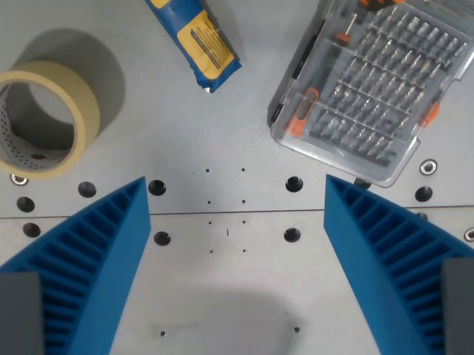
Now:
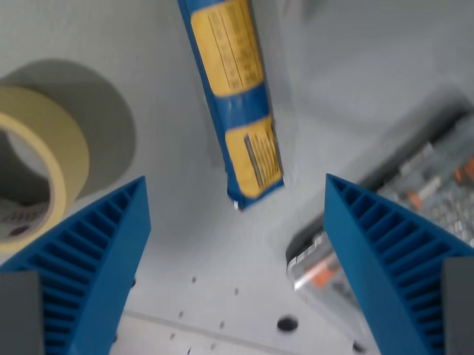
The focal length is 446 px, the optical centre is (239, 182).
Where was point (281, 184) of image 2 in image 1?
[240, 66]
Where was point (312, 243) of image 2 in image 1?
[282, 105]
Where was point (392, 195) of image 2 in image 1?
[323, 41]
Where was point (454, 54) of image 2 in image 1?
out of view
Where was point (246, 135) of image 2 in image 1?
[191, 30]
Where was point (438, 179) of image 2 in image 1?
[353, 13]
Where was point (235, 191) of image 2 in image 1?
[202, 79]
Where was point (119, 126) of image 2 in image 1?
[107, 64]
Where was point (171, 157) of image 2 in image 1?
[152, 76]
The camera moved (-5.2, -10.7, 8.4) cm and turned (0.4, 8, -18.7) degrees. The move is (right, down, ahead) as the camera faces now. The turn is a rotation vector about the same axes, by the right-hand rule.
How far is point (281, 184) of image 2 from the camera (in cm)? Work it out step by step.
Match in image 1: (240, 66)
Lens distortion: small
With the camera's turn undone = (240, 66) rotated by (-0.4, -8, 18.7) degrees = (215, 65)
Disparity in y = 65 − 184 = -119 px
Pixels from centre = 65 − 182 = -117 px
Depth = (focal length × move down − pixels from centre × move ahead) / disparity = (446 × (-10.7) − (-117) × 8.4) / (-119) = (-4772.2 − (-982.8)) / (-119) = -3789.4 / (-119) = 31.8 cm
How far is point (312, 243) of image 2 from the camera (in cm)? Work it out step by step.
Match in image 1: (282, 105)
Lens distortion: small
With the camera's turn undone = (282, 105) rotated by (-0.4, -8, 18.7) degrees = (242, 116)
Disparity in y = 116 − 243 = -127 px
Pixels from centre = 116 − 182 = -66 px
Depth = (focal length × move down − pixels from centre × move ahead) / disparity = (446 × (-10.7) − (-66) × 8.4) / (-127) = (-4772.2 − (-554.4)) / (-127) = -4217.8 / (-127) = 33.2 cm
